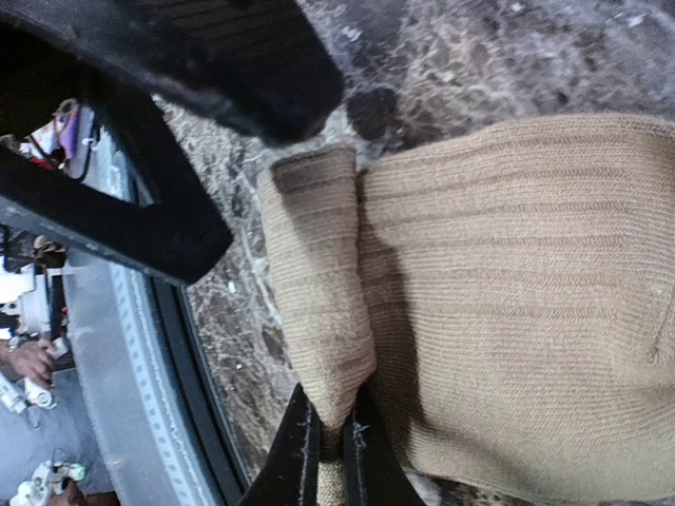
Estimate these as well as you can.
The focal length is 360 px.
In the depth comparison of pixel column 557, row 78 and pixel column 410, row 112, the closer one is pixel column 557, row 78.
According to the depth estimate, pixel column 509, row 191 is 0.061 meters from the camera.
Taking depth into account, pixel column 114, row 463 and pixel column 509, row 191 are 0.577 meters apart.
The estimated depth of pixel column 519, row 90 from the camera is 0.067 meters.
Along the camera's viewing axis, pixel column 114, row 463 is 0.401 meters out.
